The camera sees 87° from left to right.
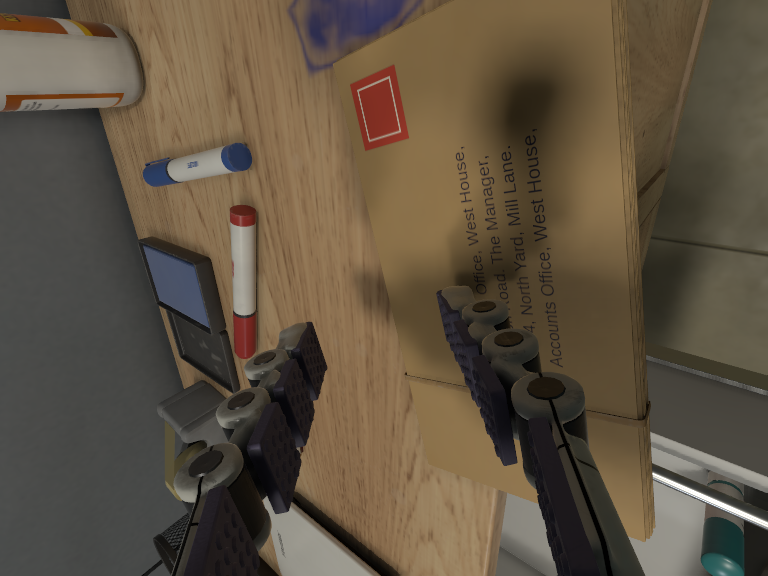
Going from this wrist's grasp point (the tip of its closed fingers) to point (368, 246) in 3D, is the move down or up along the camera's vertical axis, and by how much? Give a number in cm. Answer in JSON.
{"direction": "up", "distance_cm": 4.6}

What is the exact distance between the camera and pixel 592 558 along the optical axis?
0.055 meters

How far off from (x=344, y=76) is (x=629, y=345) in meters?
0.159

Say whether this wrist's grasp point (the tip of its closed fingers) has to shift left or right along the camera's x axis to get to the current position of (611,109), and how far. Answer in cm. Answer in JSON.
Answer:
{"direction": "right", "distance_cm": 7.0}

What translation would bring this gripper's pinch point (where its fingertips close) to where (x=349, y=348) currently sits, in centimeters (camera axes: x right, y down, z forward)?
(-2.2, 1.7, 12.4)

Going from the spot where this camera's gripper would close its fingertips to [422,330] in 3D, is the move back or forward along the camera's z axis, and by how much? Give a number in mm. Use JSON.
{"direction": "forward", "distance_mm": 58}

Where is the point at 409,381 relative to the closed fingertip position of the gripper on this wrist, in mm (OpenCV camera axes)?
(15, 29, 78)

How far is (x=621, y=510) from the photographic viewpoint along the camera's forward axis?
0.562 ft

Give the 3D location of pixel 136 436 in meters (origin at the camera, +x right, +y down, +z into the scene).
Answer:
(-0.308, 0.185, 0.506)

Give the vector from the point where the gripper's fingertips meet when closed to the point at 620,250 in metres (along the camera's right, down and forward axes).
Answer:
(0.080, -0.036, -0.012)

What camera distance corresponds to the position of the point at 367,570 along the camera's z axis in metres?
0.339

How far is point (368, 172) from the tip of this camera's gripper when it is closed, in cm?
8.9

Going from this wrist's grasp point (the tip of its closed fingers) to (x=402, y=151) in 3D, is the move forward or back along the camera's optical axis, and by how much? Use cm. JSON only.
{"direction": "forward", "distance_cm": 2.7}

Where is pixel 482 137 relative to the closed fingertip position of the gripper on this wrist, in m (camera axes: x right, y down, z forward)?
(0.038, -0.079, 0.003)

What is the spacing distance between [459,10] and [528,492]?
0.211m

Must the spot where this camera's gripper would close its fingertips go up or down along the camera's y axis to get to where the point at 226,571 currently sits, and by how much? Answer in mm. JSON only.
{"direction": "down", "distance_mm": 30}

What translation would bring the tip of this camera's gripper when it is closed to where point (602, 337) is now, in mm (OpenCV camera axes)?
(82, -5, 2)

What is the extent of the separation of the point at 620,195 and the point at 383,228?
10.2 centimetres

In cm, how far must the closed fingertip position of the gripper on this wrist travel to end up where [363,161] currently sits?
9.3

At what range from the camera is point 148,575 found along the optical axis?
0.569 m
